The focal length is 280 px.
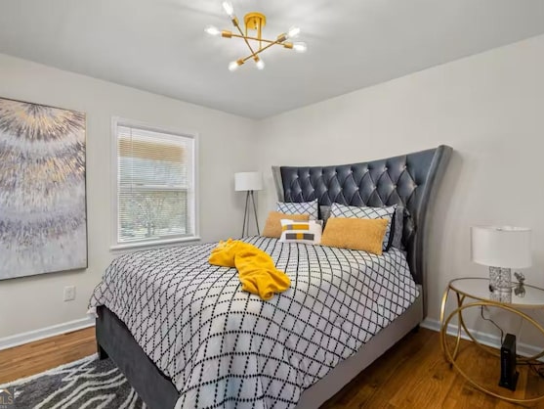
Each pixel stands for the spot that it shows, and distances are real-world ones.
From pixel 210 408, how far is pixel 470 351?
2229 millimetres

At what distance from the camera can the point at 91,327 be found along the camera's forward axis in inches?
107

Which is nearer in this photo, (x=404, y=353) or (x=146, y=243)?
(x=404, y=353)

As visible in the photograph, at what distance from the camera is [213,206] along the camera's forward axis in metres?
3.80

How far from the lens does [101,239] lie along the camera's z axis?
2826 mm

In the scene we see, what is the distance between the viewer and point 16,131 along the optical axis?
229cm

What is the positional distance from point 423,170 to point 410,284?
39.0 inches

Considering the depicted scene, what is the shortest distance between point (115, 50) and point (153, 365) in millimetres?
2319

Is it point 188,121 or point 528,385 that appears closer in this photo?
point 528,385

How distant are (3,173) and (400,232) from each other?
3.38 metres

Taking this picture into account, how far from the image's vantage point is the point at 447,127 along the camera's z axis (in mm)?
2546

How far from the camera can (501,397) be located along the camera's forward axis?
1.69m

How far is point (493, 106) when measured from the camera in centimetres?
231

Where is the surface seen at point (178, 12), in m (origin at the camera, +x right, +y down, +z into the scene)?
(-0.61, -1.24, 1.81)

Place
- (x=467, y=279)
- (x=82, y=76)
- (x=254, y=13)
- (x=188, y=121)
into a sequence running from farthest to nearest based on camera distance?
1. (x=188, y=121)
2. (x=82, y=76)
3. (x=467, y=279)
4. (x=254, y=13)

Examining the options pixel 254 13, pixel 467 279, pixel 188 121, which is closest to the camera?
pixel 254 13

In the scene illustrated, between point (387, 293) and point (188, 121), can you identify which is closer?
point (387, 293)

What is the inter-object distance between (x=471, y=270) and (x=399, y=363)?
1037 mm

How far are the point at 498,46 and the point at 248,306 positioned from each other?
2.76 m

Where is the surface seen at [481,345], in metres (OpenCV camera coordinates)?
(1.65, 1.12, 2.27)

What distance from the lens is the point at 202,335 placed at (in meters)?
1.14

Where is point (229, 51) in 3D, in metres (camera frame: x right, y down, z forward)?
(-0.35, -1.25, 2.30)

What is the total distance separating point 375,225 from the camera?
2380 mm
